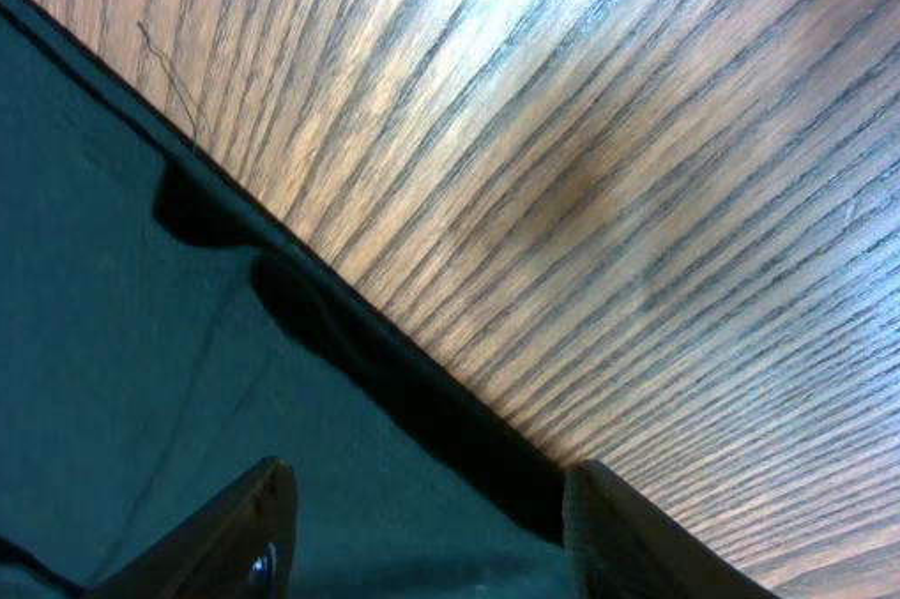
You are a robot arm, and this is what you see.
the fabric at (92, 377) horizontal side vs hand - Left
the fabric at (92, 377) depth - 0.231m
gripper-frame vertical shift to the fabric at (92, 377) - 0.061m down
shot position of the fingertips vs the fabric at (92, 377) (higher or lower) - Lower
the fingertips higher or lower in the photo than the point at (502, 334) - Lower
